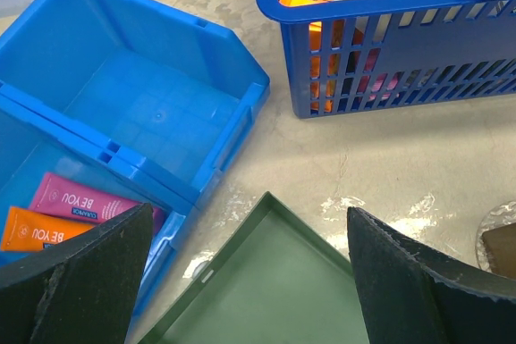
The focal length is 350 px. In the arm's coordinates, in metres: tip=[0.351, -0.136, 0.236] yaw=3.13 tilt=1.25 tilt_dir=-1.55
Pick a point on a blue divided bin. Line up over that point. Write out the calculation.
Blue divided bin: at (156, 111)
Going straight down, the gripper lands at: (273, 267)
Error right in the image: about -0.140 m
Error up in the image: about 0.180 m
Image right, in the arm's axes = (cos(yaw), sin(yaw)) = (cos(3.13), sin(3.13)) = (-1.000, 0.012)
Image up, in the arm's axes = (-sin(yaw), cos(yaw)) = (-0.012, -1.000)
Move = error right * image right + error up * image up = -0.140 * (-1.000, 0.012) + 0.180 * (-0.012, -1.000) = (0.138, -0.182) m
Goal = tip + move = (0.351, -0.136) + (0.138, -0.182) = (0.489, -0.318) m
Length of the move = sqrt(0.138^2 + (-0.182)^2) = 0.228 m
Lined up to begin with (within 0.02 m)? 0.228 >= 0.02, so no
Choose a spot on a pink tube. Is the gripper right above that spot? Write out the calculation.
Pink tube: at (77, 199)
Going straight down, the gripper lands at: (273, 267)
Error right in the image: about -0.204 m
Error up in the image: about 0.066 m
Image right, in the arm's axes = (cos(yaw), sin(yaw)) = (cos(3.13), sin(3.13)) = (-1.000, 0.012)
Image up, in the arm's axes = (-sin(yaw), cos(yaw)) = (-0.012, -1.000)
Move = error right * image right + error up * image up = -0.204 * (-1.000, 0.012) + 0.066 * (-0.012, -1.000) = (0.203, -0.068) m
Goal = tip + move = (0.351, -0.136) + (0.203, -0.068) = (0.554, -0.204) m
Length of the move = sqrt(0.203^2 + (-0.068)^2) = 0.214 m
Lined up (within 0.02 m)? 0.214 >= 0.02, so no
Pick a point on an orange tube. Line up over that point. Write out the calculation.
Orange tube: at (38, 228)
Going straight down, the gripper lands at: (273, 267)
Error right in the image: about -0.239 m
Error up in the image: about 0.036 m
Image right, in the arm's axes = (cos(yaw), sin(yaw)) = (cos(3.13), sin(3.13)) = (-1.000, 0.012)
Image up, in the arm's axes = (-sin(yaw), cos(yaw)) = (-0.012, -1.000)
Move = error right * image right + error up * image up = -0.239 * (-1.000, 0.012) + 0.036 * (-0.012, -1.000) = (0.239, -0.039) m
Goal = tip + move = (0.351, -0.136) + (0.239, -0.039) = (0.590, -0.175) m
Length of the move = sqrt(0.239^2 + (-0.039)^2) = 0.242 m
Lined up to begin with (within 0.02 m)? 0.242 >= 0.02, so no
